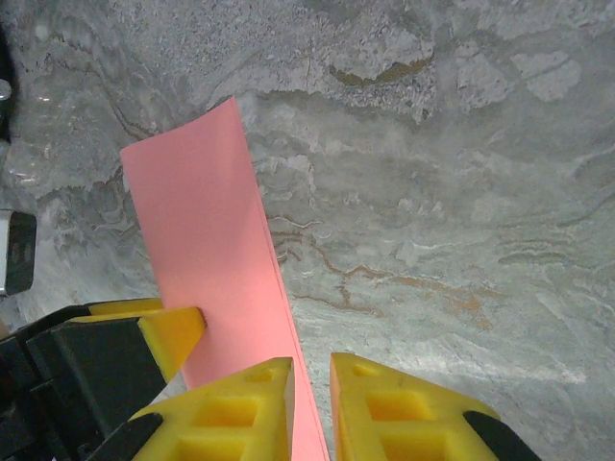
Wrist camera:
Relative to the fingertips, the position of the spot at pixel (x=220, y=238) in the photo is higher.
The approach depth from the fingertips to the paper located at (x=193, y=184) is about 5.1 in.
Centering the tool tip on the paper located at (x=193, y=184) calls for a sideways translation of 2.5 in to the left.
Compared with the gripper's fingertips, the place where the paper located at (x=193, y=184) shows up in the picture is higher.
